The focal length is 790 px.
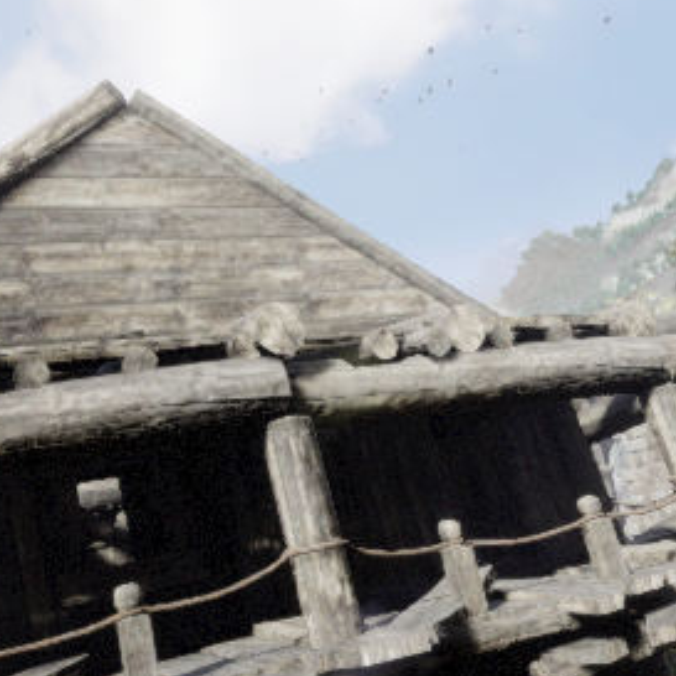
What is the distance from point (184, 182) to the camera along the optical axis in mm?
9406

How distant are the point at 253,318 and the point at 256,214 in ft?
11.3

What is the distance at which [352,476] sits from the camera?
8742 mm

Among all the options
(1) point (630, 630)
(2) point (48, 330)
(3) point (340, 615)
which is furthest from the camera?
(2) point (48, 330)

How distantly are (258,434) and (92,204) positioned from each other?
153 inches

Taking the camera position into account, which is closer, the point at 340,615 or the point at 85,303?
the point at 340,615

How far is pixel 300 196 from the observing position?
9825 millimetres

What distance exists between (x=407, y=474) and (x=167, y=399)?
155 inches

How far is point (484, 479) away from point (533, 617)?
5.47 m

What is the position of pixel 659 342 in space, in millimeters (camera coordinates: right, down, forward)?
(3282, 94, 8133)

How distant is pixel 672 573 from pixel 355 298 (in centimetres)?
484

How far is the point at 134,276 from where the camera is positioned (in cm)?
885

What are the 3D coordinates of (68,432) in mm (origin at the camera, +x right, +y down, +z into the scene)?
(-1875, 683, 5540)

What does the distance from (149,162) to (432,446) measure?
4.46 m

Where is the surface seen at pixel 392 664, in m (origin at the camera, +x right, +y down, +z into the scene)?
(0.40, 2.38, 5.42)

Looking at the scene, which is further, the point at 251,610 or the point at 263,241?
the point at 263,241

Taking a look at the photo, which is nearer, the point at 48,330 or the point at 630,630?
the point at 630,630

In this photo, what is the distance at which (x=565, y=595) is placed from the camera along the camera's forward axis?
631 centimetres

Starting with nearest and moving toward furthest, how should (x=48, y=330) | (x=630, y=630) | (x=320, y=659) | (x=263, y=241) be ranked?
1. (x=320, y=659)
2. (x=630, y=630)
3. (x=48, y=330)
4. (x=263, y=241)

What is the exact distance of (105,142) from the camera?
922 cm

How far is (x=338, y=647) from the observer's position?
5.26 m

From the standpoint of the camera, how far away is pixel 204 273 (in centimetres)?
914

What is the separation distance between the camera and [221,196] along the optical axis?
31.2 ft
